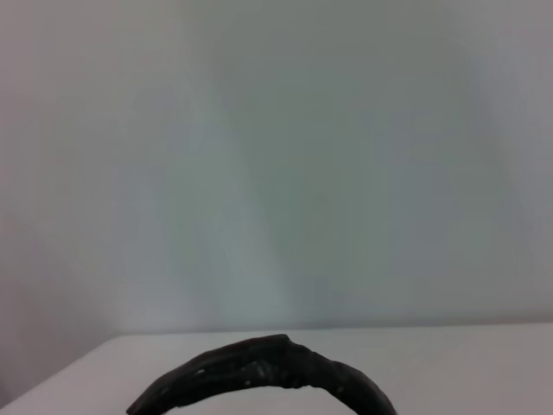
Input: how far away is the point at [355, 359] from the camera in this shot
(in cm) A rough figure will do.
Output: 51 centimetres
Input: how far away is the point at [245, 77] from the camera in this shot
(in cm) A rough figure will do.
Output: 52 centimetres
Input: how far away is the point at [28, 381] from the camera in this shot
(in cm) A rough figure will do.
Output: 120 centimetres
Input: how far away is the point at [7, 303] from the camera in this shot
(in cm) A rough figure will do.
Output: 108 centimetres
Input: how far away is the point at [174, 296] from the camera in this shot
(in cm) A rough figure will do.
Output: 74 centimetres
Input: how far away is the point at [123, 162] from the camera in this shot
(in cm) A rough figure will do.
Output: 68 centimetres
